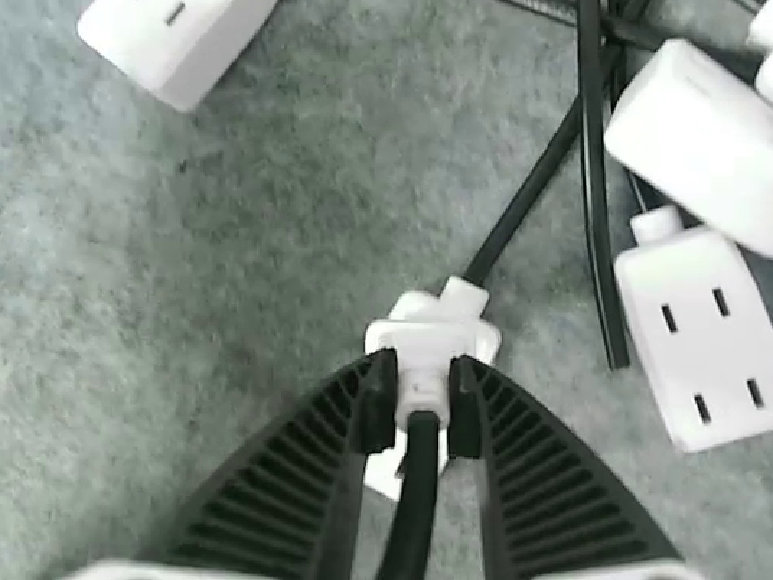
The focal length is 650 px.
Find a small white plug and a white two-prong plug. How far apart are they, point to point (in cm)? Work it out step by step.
Small white plug: pixel (694, 130), depth ≈ 13.4 cm
White two-prong plug: pixel (431, 329), depth ≈ 13.9 cm
Difference in the image plane ≈ 6.8 cm
Depth difference = 13.9 − 13.4 = 0.5 cm
Distance = √(difference in the image plane² + depth difference²) = √(6.8² + 0.5²) = 6.8 cm
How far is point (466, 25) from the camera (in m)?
0.173
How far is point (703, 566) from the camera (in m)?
0.169
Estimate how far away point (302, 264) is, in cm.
18.4
